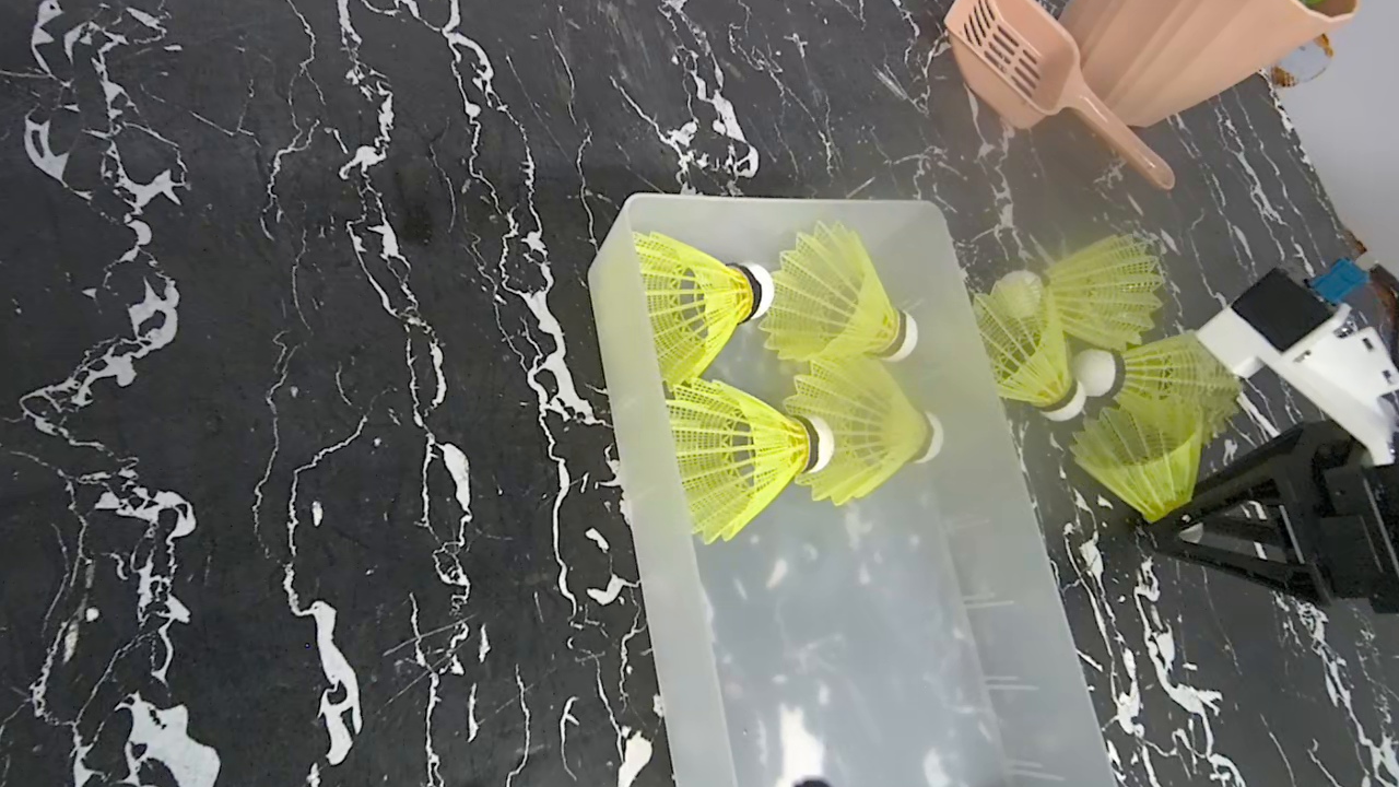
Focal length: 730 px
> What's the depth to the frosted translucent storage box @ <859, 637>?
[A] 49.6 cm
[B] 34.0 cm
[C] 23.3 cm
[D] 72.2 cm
[B] 34.0 cm
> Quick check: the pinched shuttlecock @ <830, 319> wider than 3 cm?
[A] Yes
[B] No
[A] Yes
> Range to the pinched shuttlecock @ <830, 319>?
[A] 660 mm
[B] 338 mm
[B] 338 mm
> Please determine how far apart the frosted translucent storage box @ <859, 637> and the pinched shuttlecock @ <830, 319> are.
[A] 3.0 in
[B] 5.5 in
[B] 5.5 in
